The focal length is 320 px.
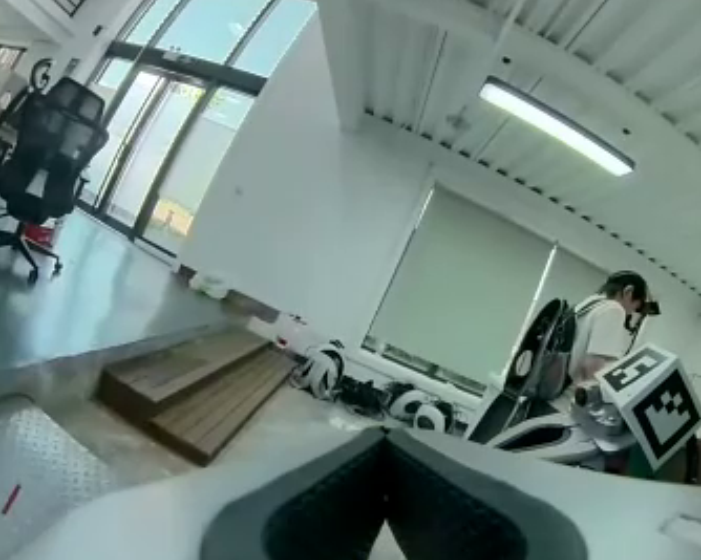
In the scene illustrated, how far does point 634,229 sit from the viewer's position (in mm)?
2742

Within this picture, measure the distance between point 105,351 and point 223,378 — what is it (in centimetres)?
88.3

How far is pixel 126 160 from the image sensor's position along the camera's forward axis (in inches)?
157.43

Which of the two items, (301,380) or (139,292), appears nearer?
(139,292)

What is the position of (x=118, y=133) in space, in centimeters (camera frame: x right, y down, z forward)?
(-353.2, -217.9, 402.9)

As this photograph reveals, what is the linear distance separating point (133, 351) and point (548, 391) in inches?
80.44

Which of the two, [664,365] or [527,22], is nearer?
[664,365]

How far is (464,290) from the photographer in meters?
3.494

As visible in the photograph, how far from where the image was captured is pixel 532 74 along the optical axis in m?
1.692

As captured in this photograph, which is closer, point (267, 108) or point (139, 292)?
point (139, 292)

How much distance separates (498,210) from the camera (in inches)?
132.32

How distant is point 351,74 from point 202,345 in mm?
2566

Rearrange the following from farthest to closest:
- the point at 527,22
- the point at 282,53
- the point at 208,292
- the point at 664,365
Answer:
the point at 282,53 → the point at 208,292 → the point at 527,22 → the point at 664,365

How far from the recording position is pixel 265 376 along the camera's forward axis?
2.492m

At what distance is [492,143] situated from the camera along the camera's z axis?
2803 millimetres

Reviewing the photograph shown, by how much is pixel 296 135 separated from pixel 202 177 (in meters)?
1.435

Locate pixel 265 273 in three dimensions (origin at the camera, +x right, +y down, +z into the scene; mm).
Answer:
(-947, -70, 3502)

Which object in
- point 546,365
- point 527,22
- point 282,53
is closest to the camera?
point 546,365

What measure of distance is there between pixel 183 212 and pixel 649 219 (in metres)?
5.484

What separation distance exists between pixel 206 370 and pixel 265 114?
9.900 feet

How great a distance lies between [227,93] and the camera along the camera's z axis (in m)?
3.929

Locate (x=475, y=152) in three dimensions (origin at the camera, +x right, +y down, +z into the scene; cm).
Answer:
(133.4, -140.0, 312.3)

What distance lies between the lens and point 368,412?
2.913 m
